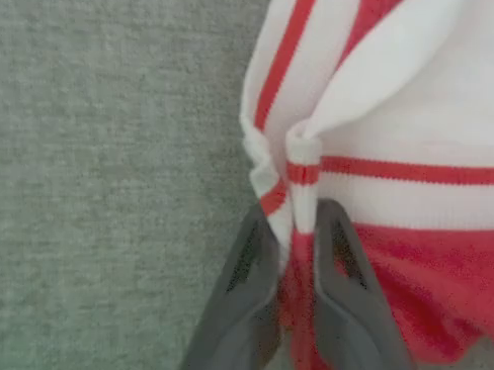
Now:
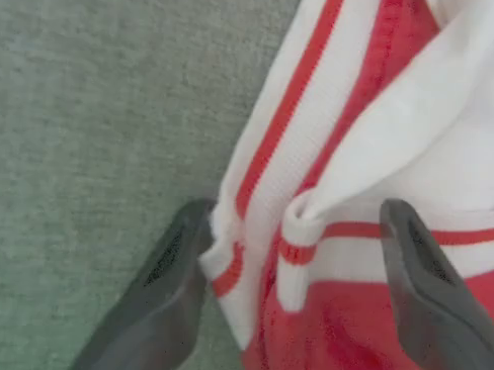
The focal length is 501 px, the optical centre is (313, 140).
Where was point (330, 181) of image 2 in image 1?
moved
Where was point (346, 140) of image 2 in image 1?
moved
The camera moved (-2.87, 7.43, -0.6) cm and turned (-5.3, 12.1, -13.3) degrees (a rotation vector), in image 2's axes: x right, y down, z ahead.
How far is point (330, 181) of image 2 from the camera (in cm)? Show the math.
Same point in image 1: it moved, so can't triangulate
Estimated depth: about 9.8 cm
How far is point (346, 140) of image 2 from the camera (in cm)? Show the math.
Same point in image 1: it moved, so can't triangulate
Estimated depth: about 9.9 cm
